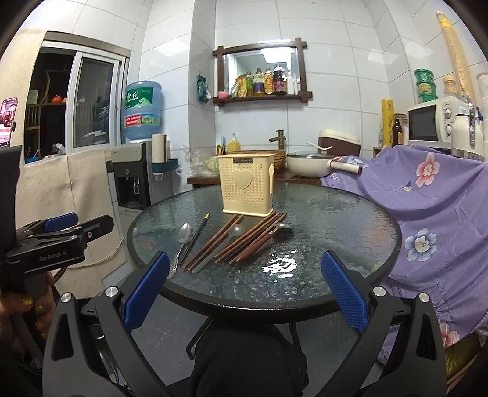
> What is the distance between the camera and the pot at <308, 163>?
Roughly 37.2 inches.
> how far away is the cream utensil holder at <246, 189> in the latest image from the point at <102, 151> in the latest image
Just about 43.4 inches.
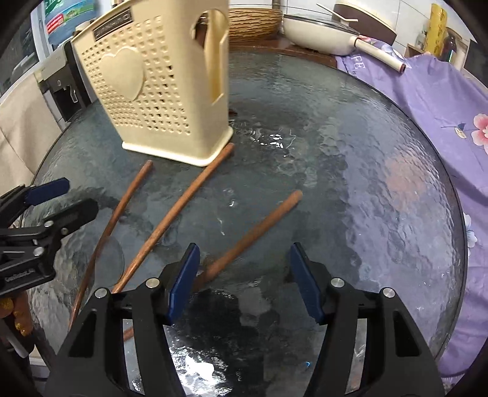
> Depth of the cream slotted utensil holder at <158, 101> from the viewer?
Close to 4.8 inches.
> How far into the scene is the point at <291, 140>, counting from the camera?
Maybe 7.6 inches.
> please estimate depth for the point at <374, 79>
Maybe 15.7 inches.
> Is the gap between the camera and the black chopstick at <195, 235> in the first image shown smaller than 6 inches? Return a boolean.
false
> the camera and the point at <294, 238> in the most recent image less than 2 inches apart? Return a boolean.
false
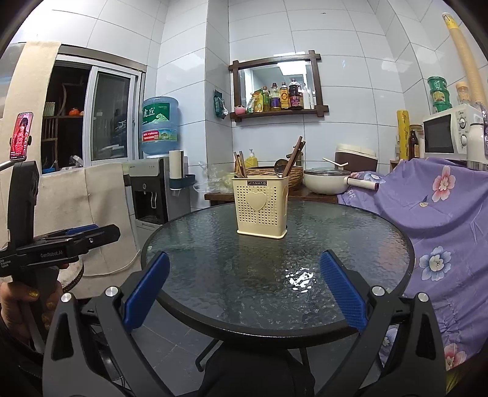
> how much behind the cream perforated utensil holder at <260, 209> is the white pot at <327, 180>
Close to 16.9 inches.
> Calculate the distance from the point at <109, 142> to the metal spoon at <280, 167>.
Straight line: 47.2 inches.
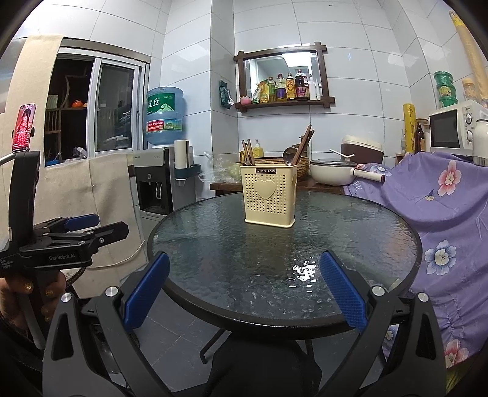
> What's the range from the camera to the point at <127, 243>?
Roughly 43.4 inches.
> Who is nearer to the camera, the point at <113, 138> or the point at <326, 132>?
The point at <113, 138> is the nearer one.
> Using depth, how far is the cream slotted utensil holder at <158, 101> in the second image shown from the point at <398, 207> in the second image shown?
Around 9.6 inches.
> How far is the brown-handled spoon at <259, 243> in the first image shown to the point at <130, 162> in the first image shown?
Roughly 39.4 inches.
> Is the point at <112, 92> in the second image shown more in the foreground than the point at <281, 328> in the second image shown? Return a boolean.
false
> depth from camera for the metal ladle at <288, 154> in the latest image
Roughly 18.6 inches from the viewpoint.
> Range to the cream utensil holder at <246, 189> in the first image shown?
It's about 19.0 inches away.
